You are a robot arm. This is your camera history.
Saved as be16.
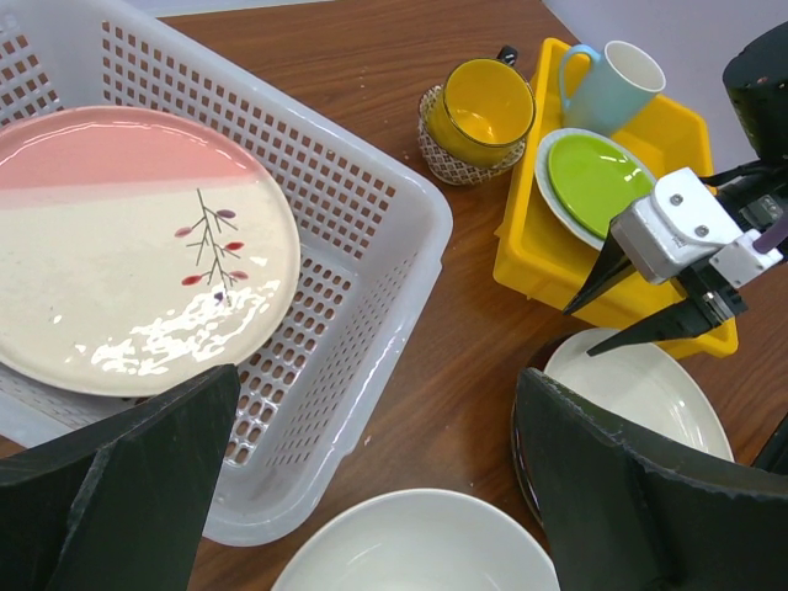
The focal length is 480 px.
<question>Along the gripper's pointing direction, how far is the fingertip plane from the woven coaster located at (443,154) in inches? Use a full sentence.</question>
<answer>Projected onto the approach axis, the distance from the fingertips to the woven coaster located at (443,154) comes to 12.6 inches.</answer>
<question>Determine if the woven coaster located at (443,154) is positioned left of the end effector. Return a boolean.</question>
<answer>False</answer>
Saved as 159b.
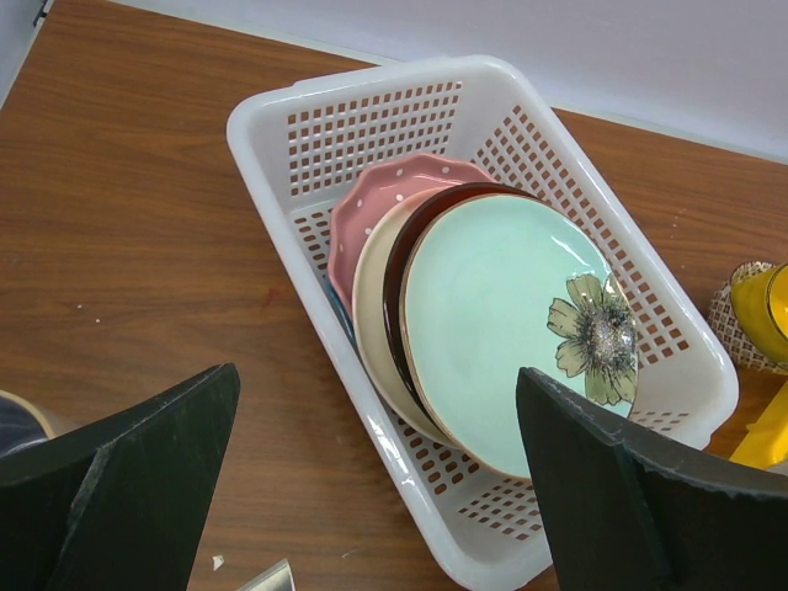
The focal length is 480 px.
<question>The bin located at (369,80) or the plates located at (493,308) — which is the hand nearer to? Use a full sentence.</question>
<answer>Of the bin located at (369,80) and the plates located at (493,308), the fingers are closer to the plates.</answer>
